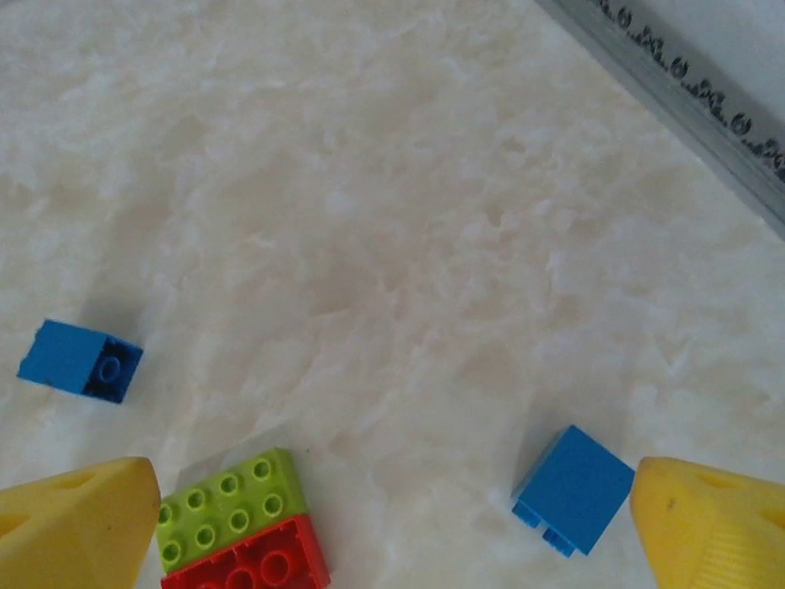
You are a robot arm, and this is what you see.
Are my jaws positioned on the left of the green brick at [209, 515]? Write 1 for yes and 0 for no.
0
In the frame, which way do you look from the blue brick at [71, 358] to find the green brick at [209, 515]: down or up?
down
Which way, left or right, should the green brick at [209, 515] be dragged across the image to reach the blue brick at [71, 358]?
left
